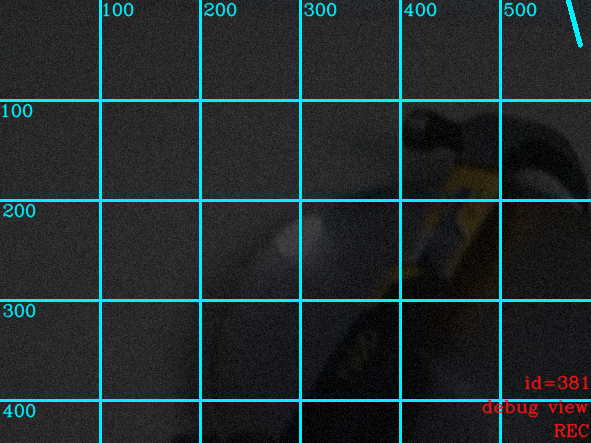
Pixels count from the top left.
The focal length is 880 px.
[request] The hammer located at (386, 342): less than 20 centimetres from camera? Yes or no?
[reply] no
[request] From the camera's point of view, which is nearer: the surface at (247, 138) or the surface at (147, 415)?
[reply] surface at (147, 415)
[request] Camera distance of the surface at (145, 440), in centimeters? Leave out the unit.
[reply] 43.0
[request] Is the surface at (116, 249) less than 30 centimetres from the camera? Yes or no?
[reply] no
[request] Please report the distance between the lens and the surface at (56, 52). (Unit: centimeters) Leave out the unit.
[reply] 73.5
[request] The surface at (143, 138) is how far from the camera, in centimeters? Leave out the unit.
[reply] 61.4
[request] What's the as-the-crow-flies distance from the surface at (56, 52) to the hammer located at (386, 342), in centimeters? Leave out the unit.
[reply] 46.7
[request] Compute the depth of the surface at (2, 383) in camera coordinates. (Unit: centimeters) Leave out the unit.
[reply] 48.4
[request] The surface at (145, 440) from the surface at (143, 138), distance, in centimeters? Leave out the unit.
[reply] 25.1
